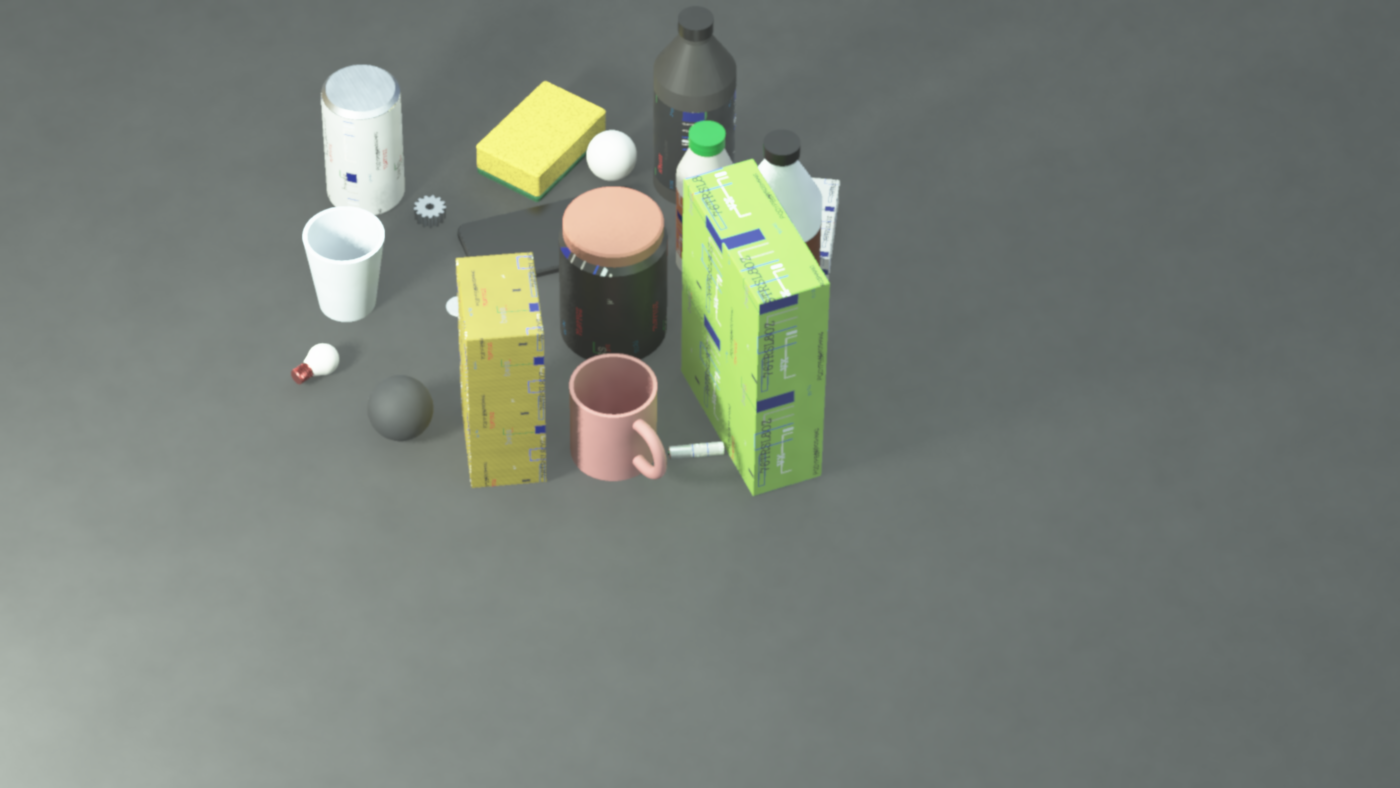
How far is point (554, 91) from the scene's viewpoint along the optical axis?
159.91 inches

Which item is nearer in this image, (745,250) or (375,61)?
(745,250)

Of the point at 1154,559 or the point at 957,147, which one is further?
the point at 957,147

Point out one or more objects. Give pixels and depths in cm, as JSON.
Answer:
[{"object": "battery", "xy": [696, 450], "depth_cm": 380.7}, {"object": "jar", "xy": [613, 274], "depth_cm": 380.0}]

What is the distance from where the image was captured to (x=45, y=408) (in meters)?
3.843

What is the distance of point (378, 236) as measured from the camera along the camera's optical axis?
388.6 centimetres

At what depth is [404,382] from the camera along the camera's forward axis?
3.794 meters

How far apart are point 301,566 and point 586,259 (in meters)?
0.340

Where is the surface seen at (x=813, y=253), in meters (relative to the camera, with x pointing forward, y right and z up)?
(3.827, 0.093, 0.115)

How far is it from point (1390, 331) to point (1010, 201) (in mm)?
346

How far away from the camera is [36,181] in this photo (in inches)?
158.46

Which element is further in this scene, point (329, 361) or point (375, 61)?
point (375, 61)

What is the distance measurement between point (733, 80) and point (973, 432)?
0.366 m

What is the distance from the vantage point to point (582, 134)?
158.58 inches

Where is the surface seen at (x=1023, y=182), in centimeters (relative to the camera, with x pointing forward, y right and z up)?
(403.8, 27.8, 18.2)

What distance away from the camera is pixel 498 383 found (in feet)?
12.146

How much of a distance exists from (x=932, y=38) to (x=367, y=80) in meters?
0.537

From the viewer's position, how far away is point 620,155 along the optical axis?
4.004 metres
